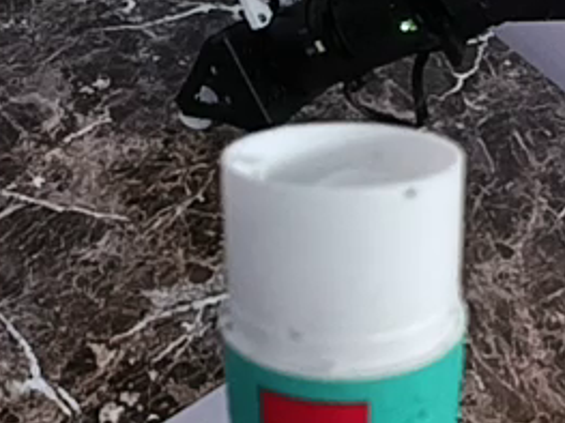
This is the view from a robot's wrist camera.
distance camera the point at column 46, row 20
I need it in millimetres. about 549 mm
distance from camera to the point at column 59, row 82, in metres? about 0.512 m
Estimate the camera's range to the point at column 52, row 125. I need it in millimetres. about 485 mm
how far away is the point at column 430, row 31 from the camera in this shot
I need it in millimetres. about 382 mm
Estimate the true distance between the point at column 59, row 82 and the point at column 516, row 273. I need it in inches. about 14.5 in
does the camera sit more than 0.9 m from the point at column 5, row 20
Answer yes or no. no
